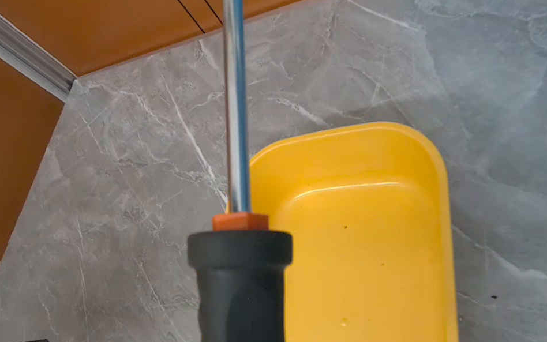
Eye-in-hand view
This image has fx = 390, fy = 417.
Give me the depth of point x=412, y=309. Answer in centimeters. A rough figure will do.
28 centimeters
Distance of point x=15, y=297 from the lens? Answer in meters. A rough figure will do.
0.52 meters
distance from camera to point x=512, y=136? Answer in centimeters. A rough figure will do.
30 centimeters
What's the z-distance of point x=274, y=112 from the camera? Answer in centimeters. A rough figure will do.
43 centimeters
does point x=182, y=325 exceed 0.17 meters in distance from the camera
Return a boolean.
true
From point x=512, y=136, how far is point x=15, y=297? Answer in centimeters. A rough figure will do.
61 centimeters
